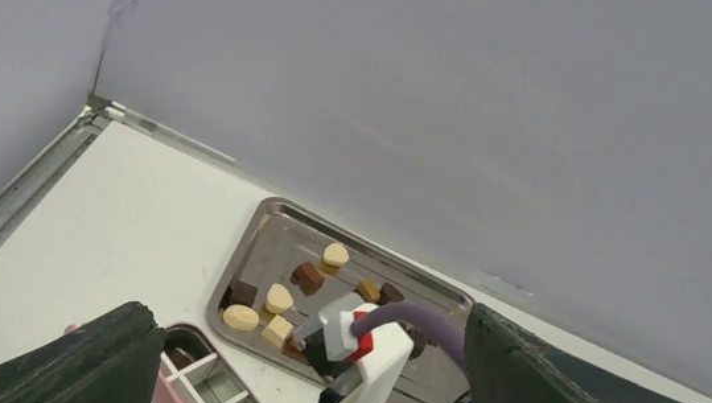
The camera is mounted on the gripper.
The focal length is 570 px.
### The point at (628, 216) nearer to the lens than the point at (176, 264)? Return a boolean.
False

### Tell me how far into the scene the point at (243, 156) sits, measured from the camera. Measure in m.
0.829 metres

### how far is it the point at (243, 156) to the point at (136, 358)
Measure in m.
0.720 metres

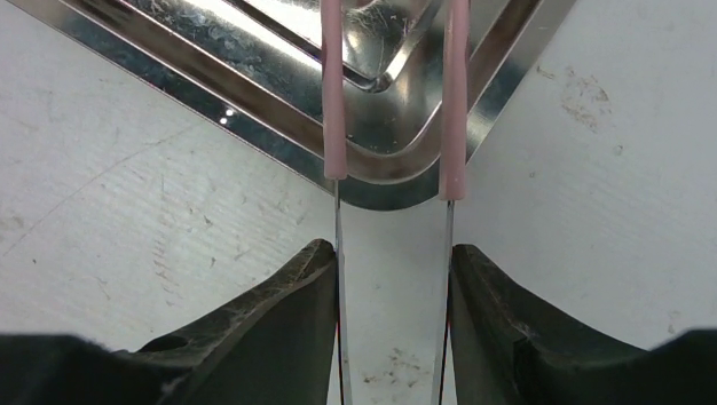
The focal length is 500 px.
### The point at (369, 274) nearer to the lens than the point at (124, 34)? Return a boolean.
False

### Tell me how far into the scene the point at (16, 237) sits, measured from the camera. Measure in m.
0.212 metres

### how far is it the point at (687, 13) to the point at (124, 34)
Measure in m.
0.222 metres

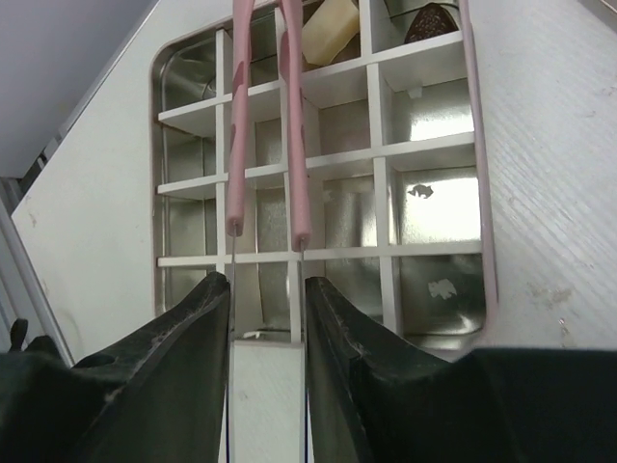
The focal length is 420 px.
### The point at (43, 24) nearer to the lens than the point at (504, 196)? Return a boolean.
False

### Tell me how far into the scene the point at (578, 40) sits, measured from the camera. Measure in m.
0.212 metres

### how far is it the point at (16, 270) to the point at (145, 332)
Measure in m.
0.405 metres

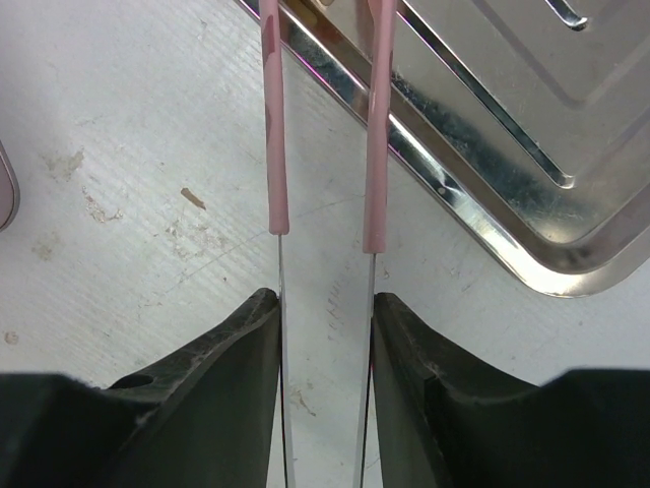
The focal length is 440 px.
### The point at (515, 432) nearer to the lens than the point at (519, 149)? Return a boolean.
True

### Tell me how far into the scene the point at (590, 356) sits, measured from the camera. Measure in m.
0.210 metres

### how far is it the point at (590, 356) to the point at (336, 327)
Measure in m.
0.125 metres

